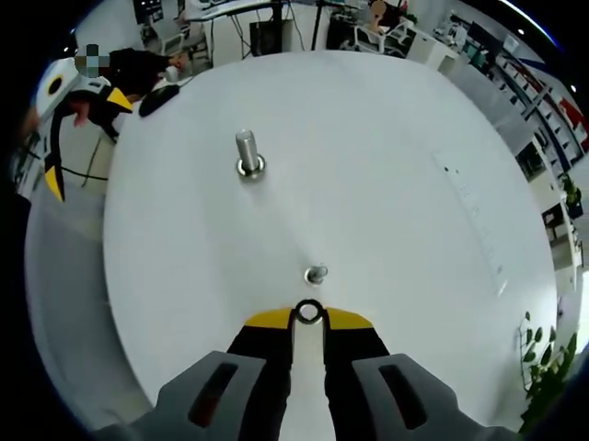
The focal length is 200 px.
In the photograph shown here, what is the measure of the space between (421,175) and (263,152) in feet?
0.785

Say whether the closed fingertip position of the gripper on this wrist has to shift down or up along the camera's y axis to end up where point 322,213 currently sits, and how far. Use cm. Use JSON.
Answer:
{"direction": "up", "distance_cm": 7.5}

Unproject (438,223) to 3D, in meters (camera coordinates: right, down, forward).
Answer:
(0.198, -0.003, 0.233)

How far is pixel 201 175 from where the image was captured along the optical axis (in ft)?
0.762

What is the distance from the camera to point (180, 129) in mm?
262

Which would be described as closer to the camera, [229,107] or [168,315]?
[168,315]

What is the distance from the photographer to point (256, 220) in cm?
21.6

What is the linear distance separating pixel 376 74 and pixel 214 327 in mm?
610

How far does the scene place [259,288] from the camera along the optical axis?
0.630 feet

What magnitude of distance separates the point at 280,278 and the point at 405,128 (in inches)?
13.20

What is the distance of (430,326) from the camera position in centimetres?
18.5

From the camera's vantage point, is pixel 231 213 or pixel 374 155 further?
pixel 374 155

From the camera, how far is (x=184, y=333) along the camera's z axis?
0.166 meters

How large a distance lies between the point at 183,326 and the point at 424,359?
29.7 cm

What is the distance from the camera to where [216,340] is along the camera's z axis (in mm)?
168

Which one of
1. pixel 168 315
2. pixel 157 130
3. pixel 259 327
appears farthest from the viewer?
pixel 157 130

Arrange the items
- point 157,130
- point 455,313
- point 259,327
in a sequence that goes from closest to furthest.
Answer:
point 259,327, point 455,313, point 157,130

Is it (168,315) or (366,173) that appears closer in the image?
(168,315)

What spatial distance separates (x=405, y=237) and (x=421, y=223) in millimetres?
38

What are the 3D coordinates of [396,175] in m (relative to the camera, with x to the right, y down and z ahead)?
(0.137, -0.073, 0.253)

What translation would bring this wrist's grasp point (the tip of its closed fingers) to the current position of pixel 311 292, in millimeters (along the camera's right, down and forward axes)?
(6, 8, 69)

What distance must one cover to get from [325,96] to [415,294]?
35.6cm

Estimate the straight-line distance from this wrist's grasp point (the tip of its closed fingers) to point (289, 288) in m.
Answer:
0.071

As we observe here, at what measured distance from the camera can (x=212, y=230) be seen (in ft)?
0.685

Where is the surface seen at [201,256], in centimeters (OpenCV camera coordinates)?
(-11.3, 3.5, 19.8)

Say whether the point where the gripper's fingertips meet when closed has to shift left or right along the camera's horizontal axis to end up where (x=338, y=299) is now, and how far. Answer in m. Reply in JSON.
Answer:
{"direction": "right", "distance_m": 0.034}

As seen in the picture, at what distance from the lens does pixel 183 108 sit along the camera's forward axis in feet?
0.925
